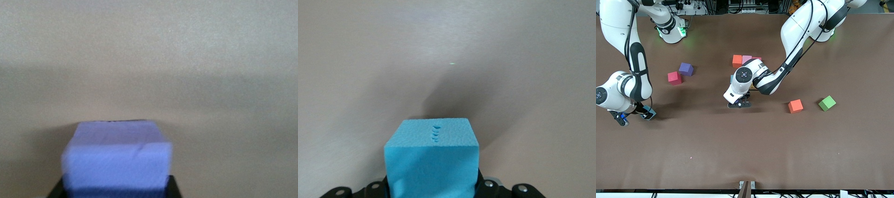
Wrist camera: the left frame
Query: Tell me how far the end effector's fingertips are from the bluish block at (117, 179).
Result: About 4.6 cm
